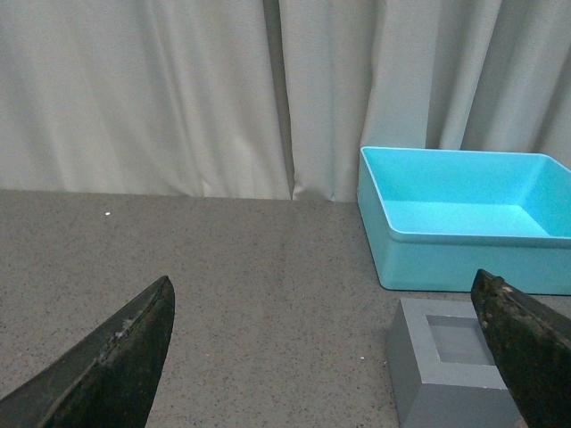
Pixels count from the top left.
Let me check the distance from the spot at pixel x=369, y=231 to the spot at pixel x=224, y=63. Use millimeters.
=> About 338 mm.
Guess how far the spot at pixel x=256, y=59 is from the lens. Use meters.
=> 0.522 m, roughly.
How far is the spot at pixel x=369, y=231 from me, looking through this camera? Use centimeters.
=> 53.7 cm.
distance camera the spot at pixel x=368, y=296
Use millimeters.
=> 462 mm.
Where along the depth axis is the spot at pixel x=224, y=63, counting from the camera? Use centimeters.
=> I'd say 54.3 cm.
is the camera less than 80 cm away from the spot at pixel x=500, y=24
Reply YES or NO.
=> YES
